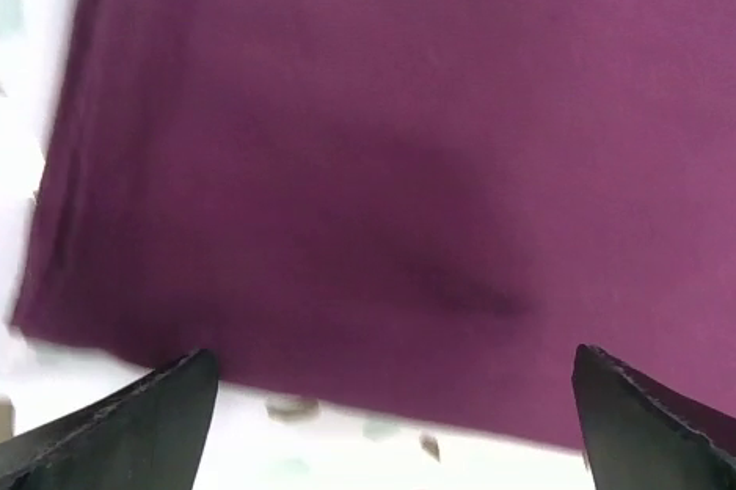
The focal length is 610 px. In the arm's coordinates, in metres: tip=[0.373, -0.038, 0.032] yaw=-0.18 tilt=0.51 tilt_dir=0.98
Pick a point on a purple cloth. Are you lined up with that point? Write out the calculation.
Purple cloth: pixel (407, 134)
Going straight down, the gripper lands at: (383, 320)
Gap right in the picture ≈ 0.006 m
Gap up in the picture ≈ 0.050 m
Picture right, in the arm's axes = (cos(yaw), sin(yaw)) = (cos(-0.18), sin(-0.18)) = (0.984, -0.179)
Picture up, in the arm's axes = (-sin(yaw), cos(yaw)) = (0.179, 0.984)
Move = gap right × picture right + gap up × picture up = 0.006 × (0.984, -0.179) + 0.050 × (0.179, 0.984) = (0.015, 0.048) m
Target = tip + move = (0.373, -0.038) + (0.015, 0.048) = (0.388, 0.010) m
Distance to move = √(0.015² + 0.048²) = 0.050 m
Lined up (within 0.02 m)? 0.050 ≥ 0.02, so no
